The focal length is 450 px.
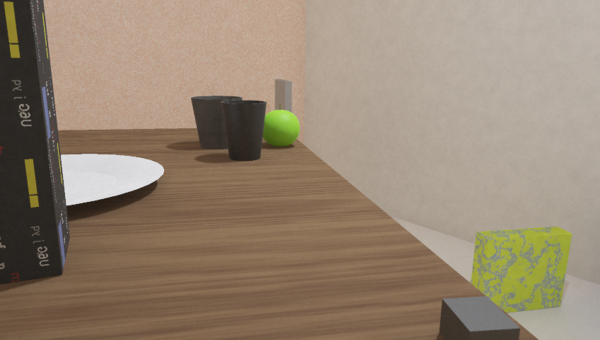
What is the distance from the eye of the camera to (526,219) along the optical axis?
244.9cm

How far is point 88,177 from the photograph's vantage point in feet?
1.823

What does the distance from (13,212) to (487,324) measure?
0.289 metres

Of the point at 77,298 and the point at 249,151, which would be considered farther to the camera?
the point at 249,151

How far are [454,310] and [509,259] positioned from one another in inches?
73.22

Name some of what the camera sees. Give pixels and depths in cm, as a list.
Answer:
- cup [211,120]: 74.6 cm
- block [475,320]: 22.5 cm

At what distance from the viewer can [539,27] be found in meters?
2.262

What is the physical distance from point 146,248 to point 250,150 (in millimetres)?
335

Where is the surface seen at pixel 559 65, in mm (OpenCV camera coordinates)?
(1279, -515, 2217)

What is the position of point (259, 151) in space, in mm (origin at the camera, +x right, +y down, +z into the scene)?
(-62, -28, 689)

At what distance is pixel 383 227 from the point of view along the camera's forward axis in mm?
409

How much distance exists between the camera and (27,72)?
0.276 m

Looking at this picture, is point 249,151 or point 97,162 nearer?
point 97,162

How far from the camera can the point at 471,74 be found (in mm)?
2573

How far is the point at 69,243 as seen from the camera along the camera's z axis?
0.365 metres

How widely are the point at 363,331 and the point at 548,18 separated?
2456 millimetres

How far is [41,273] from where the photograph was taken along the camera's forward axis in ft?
0.999

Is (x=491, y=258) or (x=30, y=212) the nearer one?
(x=30, y=212)
